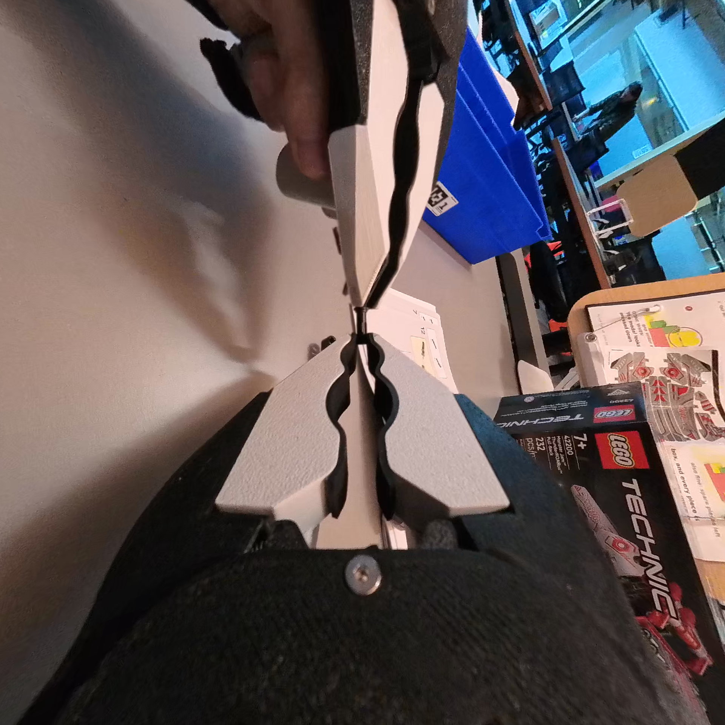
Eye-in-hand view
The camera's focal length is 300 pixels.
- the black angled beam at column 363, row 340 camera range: 5 inches
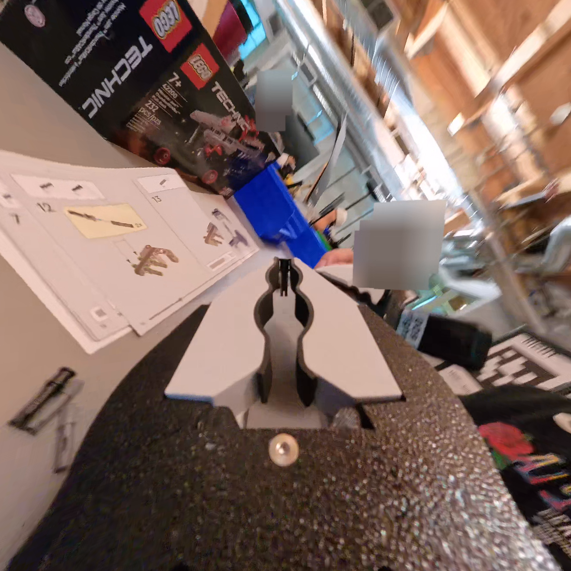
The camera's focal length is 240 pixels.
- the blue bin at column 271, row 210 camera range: 21 inches
